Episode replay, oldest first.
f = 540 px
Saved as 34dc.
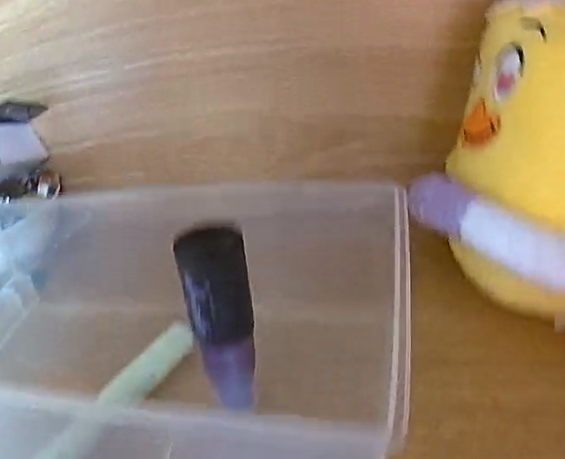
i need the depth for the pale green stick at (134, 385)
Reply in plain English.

The pale green stick at (134, 385) sits about 9.5 in away.

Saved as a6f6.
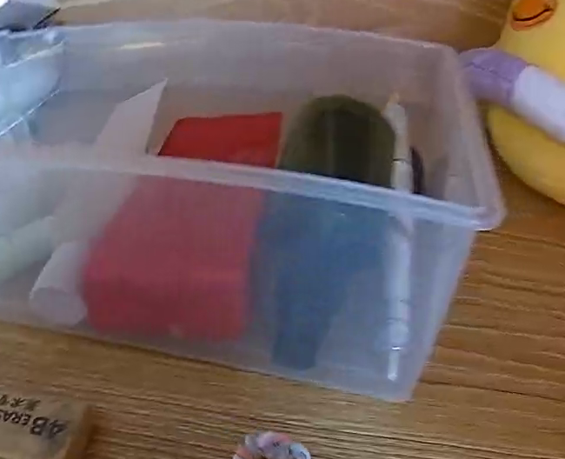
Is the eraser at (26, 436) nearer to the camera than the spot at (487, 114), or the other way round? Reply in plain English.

The nearer one is the eraser at (26, 436).

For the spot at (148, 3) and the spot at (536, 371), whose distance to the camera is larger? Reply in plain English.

The spot at (148, 3) is further away.

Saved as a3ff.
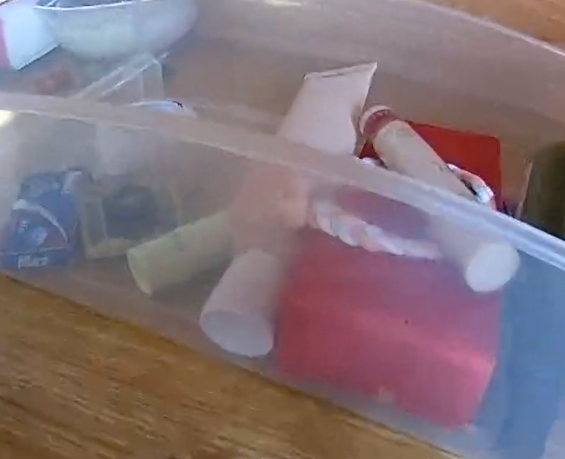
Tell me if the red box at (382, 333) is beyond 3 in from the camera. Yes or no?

Yes.

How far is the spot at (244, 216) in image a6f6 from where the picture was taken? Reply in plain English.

Approximately 5.2 in.

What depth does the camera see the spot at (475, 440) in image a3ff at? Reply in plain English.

Around 4.9 in.

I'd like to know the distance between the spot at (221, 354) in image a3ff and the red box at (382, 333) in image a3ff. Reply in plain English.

Approximately 2.1 in.

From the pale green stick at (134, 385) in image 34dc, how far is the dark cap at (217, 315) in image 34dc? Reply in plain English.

Roughly 2.9 in in a straight line.

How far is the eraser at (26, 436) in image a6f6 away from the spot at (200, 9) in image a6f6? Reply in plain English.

About 12.6 in.

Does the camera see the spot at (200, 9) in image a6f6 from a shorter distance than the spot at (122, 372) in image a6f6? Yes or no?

No.

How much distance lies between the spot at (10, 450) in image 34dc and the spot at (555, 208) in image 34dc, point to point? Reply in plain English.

That's roughly 10.0 in.

